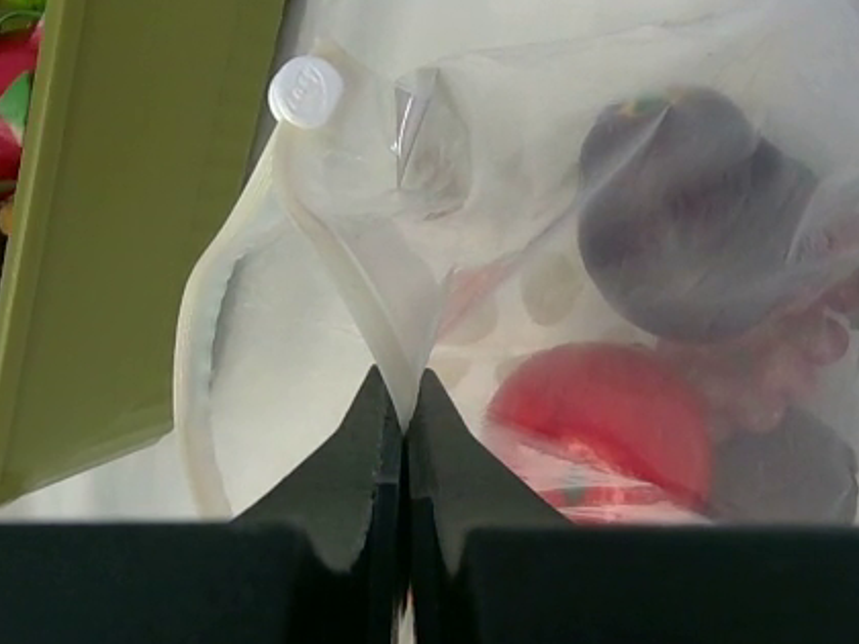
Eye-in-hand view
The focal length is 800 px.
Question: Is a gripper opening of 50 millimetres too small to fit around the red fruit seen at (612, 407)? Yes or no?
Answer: Yes

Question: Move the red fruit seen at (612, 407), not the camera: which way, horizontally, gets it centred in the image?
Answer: Left

